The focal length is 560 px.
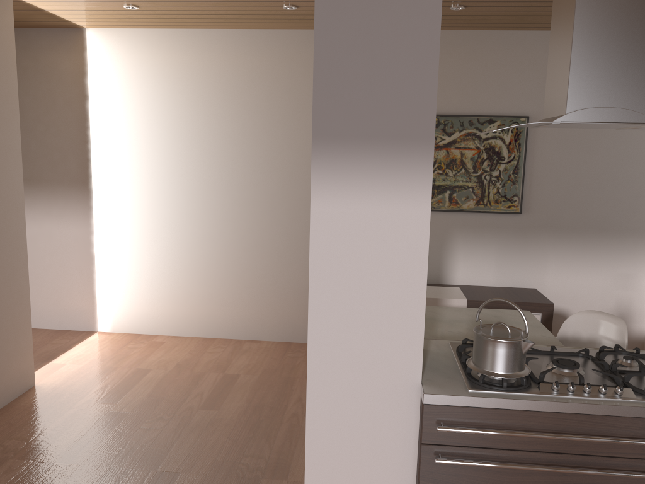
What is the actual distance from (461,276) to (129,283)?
298 cm

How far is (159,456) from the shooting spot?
311 cm

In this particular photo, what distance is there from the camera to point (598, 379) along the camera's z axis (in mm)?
2003

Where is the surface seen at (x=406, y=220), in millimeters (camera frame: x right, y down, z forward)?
(279, -70, 1855)

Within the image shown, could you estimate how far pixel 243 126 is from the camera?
4.79 metres

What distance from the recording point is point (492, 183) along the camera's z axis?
4655 millimetres

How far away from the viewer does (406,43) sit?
177 cm

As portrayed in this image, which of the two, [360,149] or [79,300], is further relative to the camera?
[79,300]

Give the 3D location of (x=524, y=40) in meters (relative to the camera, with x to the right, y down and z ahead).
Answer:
(1.62, -1.61, 4.48)

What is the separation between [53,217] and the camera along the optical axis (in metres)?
5.07

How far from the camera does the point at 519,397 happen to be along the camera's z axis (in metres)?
1.85

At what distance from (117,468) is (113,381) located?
121 cm

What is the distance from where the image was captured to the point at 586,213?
4639mm

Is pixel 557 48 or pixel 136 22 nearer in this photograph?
pixel 557 48

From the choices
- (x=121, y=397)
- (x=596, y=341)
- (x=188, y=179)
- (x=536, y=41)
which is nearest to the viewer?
(x=596, y=341)

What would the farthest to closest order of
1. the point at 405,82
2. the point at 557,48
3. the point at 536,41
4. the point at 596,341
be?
1. the point at 536,41
2. the point at 596,341
3. the point at 557,48
4. the point at 405,82

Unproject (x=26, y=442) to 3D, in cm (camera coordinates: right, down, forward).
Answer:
(-171, 116, 322)

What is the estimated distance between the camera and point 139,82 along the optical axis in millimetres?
4815

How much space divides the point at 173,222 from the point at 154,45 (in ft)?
4.96

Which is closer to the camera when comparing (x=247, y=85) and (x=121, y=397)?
(x=121, y=397)

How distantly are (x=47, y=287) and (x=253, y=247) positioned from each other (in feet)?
6.53

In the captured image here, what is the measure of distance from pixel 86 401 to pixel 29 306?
0.79m

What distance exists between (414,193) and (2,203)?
2918 millimetres
